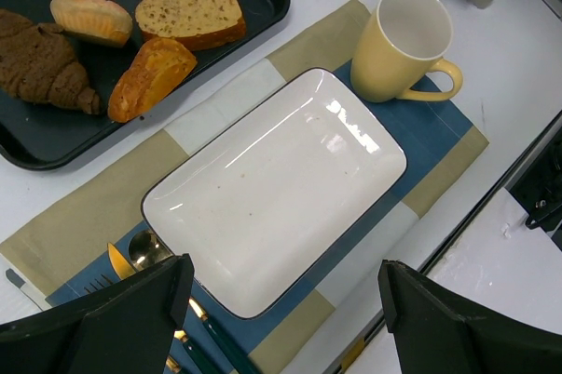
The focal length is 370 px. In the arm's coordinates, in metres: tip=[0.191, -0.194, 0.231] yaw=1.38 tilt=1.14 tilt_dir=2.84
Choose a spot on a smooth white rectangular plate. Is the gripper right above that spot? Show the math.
Smooth white rectangular plate: pixel (266, 197)
Spot straight below the gripper: (244, 296)
Offset right in the picture: about 0.019 m
Offset up in the picture: about 0.099 m
Picture right, in the arm's axes = (cos(yaw), sin(yaw)) = (cos(1.38), sin(1.38)) = (0.190, 0.982)
Picture up, in the arm's axes = (-sin(yaw), cos(yaw)) = (-0.982, 0.190)
Move = offset right * picture right + offset up * picture up = 0.019 * (0.190, 0.982) + 0.099 * (-0.982, 0.190) = (-0.094, 0.037) m
Target = tip + move = (0.191, -0.194) + (-0.094, 0.037) = (0.097, -0.157) m
Distance to move = sqrt((-0.094)^2 + 0.037^2) = 0.101 m
Lined up (within 0.02 m)? 0.101 >= 0.02, so no
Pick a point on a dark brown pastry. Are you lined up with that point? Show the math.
Dark brown pastry: pixel (42, 72)
Spot straight below the gripper: (244, 296)
Offset right in the picture: about -0.186 m
Offset up in the picture: about 0.188 m
Picture right, in the arm's axes = (cos(yaw), sin(yaw)) = (cos(1.38), sin(1.38)) = (0.190, 0.982)
Picture up, in the arm's axes = (-sin(yaw), cos(yaw)) = (-0.982, 0.190)
Move = offset right * picture right + offset up * picture up = -0.186 * (0.190, 0.982) + 0.188 * (-0.982, 0.190) = (-0.220, -0.147) m
Target = tip + move = (0.191, -0.194) + (-0.220, -0.147) = (-0.029, -0.341) m
Distance to move = sqrt((-0.220)^2 + (-0.147)^2) = 0.265 m
Lined up (within 0.02 m)? 0.265 >= 0.02, so no
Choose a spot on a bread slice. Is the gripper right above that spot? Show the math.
Bread slice: pixel (201, 23)
Spot straight below the gripper: (244, 296)
Offset right in the picture: about -0.057 m
Offset up in the picture: about 0.281 m
Picture right, in the arm's axes = (cos(yaw), sin(yaw)) = (cos(1.38), sin(1.38)) = (0.190, 0.982)
Picture up, in the arm's axes = (-sin(yaw), cos(yaw)) = (-0.982, 0.190)
Move = offset right * picture right + offset up * picture up = -0.057 * (0.190, 0.982) + 0.281 * (-0.982, 0.190) = (-0.287, -0.003) m
Target = tip + move = (0.191, -0.194) + (-0.287, -0.003) = (-0.096, -0.197) m
Distance to move = sqrt((-0.287)^2 + (-0.003)^2) = 0.287 m
Lined up (within 0.02 m)? 0.287 >= 0.02, so no
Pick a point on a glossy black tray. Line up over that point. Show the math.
Glossy black tray: pixel (42, 137)
Spot straight below the gripper: (244, 296)
Offset right in the picture: about -0.196 m
Offset up in the picture: about 0.145 m
Picture right, in the arm's axes = (cos(yaw), sin(yaw)) = (cos(1.38), sin(1.38)) = (0.190, 0.982)
Picture up, in the arm's axes = (-sin(yaw), cos(yaw)) = (-0.982, 0.190)
Move = offset right * picture right + offset up * picture up = -0.196 * (0.190, 0.982) + 0.145 * (-0.982, 0.190) = (-0.180, -0.165) m
Target = tip + move = (0.191, -0.194) + (-0.180, -0.165) = (0.011, -0.359) m
Distance to move = sqrt((-0.180)^2 + (-0.165)^2) = 0.244 m
Lined up before the move (within 0.02 m)? 0.244 >= 0.02, so no
